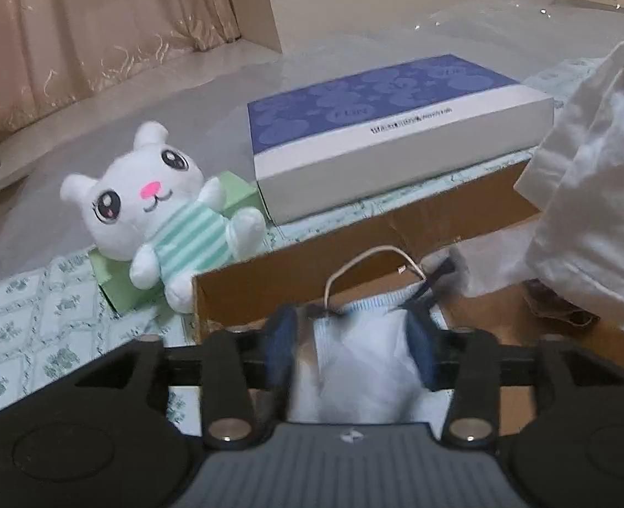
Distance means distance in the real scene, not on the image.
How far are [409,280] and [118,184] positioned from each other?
10.22 inches

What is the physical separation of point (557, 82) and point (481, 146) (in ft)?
1.017

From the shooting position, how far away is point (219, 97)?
86.1 cm

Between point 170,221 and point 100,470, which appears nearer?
point 100,470

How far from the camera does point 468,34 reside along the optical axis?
873 millimetres

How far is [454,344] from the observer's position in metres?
0.102

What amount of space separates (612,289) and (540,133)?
12.73 inches

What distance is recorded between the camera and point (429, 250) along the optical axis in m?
0.329

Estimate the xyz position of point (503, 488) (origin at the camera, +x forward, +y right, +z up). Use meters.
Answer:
(0.047, 0.026, -0.034)

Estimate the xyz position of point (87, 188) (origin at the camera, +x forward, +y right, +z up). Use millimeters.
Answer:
(334, -207, 54)

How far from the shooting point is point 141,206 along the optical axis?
323 millimetres

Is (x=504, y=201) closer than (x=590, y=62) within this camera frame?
Yes

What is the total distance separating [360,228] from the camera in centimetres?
30.6

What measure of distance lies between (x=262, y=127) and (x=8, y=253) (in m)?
0.462

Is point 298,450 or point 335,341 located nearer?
point 298,450

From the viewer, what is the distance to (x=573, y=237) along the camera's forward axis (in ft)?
0.603

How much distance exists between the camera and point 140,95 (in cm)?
121.9

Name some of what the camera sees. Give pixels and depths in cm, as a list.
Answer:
- open cardboard box (306, 270): 31.4 cm
- white plush bunny (152, 215): 32.5 cm
